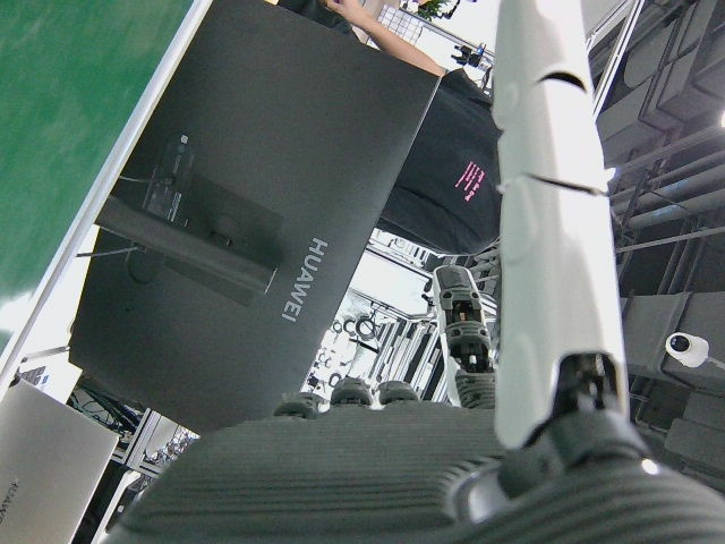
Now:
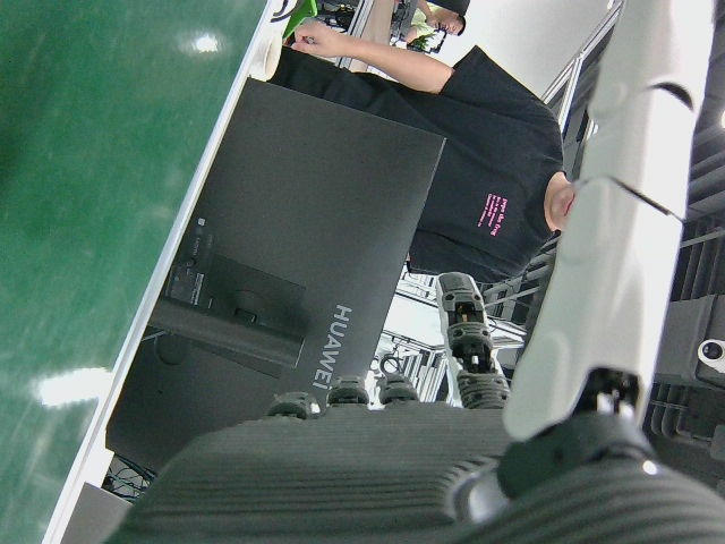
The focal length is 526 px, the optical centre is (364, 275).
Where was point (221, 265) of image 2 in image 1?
[200, 187]
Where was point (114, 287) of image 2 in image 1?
[73, 136]
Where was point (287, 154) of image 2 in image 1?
[277, 78]
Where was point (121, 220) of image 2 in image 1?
[83, 60]
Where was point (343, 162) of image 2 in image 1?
[334, 92]
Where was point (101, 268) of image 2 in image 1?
[58, 106]
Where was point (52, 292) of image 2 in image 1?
[1, 111]
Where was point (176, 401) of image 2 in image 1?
[143, 321]
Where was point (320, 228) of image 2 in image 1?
[304, 158]
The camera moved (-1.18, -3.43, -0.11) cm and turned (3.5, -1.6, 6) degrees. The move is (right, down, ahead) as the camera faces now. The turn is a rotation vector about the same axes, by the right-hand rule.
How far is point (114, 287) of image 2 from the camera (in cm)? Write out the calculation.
In image 1: (73, 136)
Lens distortion: small
Without the rotation = (73, 136) rotated by (-3.5, 1.6, -6) degrees = (84, 201)
Shift in y = 201 − 287 = -86 px
Pixels from centre = 201 − 275 = -74 px
Depth = (focal length × move down − pixels from centre × move ahead) ÷ shift = (526 × (-3.43) − (-74) × (-0.11)) ÷ (-86) = (-1804.18 − 8.14) ÷ (-86) = -1812.32 ÷ (-86) = 21.1 cm
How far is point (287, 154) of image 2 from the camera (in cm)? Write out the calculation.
In image 1: (277, 78)
Lens distortion: small
Without the rotation = (277, 78) rotated by (-3.5, 1.6, -6) degrees = (276, 124)
Shift in y = 124 − 154 = -30 px
Pixels from centre = 124 − 275 = -151 px
Depth = (focal length × move down − pixels from centre × move ahead) ÷ shift = (526 × (-3.43) − (-151) × (-0.11)) ÷ (-30) = (-1804.18 − 16.61) ÷ (-30) = -1820.79 ÷ (-30) = 60.7 cm
